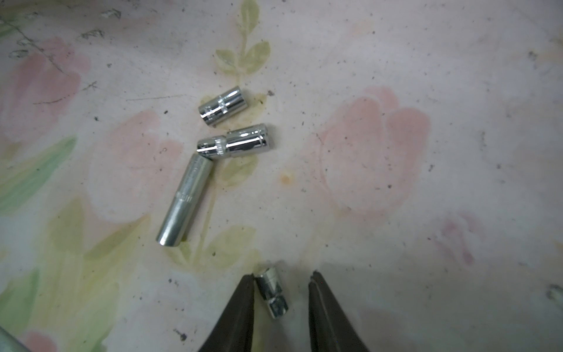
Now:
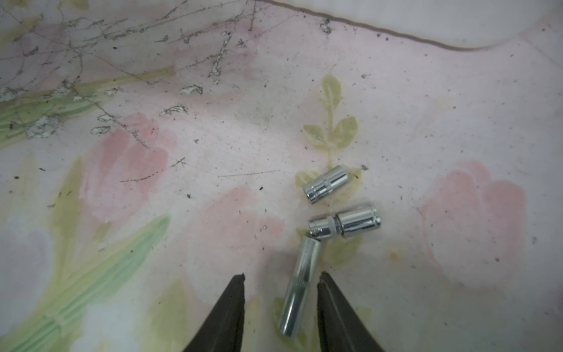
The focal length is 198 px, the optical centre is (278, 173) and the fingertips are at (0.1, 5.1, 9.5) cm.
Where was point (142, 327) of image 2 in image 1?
[41, 239]
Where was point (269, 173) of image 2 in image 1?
[176, 98]
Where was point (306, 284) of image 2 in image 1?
[191, 200]
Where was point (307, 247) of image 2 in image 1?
[195, 163]
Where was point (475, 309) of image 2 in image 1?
[358, 233]
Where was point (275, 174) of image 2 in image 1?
[181, 98]
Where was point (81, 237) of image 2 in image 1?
out of view
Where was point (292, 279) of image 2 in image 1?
[178, 195]
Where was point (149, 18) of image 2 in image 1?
out of view
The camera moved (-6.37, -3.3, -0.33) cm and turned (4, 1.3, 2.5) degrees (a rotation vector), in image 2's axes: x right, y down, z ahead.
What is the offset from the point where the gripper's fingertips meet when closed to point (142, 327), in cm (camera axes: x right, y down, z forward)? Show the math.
In image 1: (41, 239)
Lens distortion: small
Corrected for the turn = (41, 239) rotated by (-4, -1.3, -2.5) degrees = (26, 268)
Shift in x = 26 - 142 = -116 px
Pixels from centre = 26 - 278 = -252 px
Depth = (focal length × move right - pixels from centre × move ahead) / shift = (198 × (-6.37) - (-252) × (-0.33)) / (-116) = (-1261.26 - 83.16) / (-116) = -1344.42 / (-116) = 11.6 cm
Right of the camera ≈ -8.0 cm
Down from the camera ≈ 8.5 cm
From the fingertips = (right, down, depth) - fingertips = (-8.0, 8.5, 11.6) - (0.1, 5.1, 9.5) = (-8.1, 3.4, 2.1) cm
Would closing now pinch that exact spot? no
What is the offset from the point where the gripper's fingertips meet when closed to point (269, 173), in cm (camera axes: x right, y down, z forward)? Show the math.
In image 1: (176, 98)
Lens distortion: small
Corrected for the turn = (176, 98) rotated by (-4, -1.3, -2.5) degrees = (170, 117)
Shift in x = 170 - 269 = -99 px
Pixels from centre = 170 - 278 = -108 px
Depth = (focal length × move right - pixels from centre × move ahead) / shift = (198 × (-6.37) - (-108) × (-0.33)) / (-99) = (-1261.26 - 35.64) / (-99) = -1296.9 / (-99) = 13.1 cm
Right of the camera = (x - centre x) × depth / focal length = (269 - 278) × 13.1 / 198 = -0.6 cm
Down from the camera = (y - centre y) × depth / focal length = (173 - 173) × 13.1 / 198 = 0.0 cm
From the fingertips = (right, down, depth) - fingertips = (-0.6, 0.0, 13.1) - (0.1, 5.1, 9.5) = (-0.7, -5.1, 3.6) cm
Would closing now pinch that exact spot? no
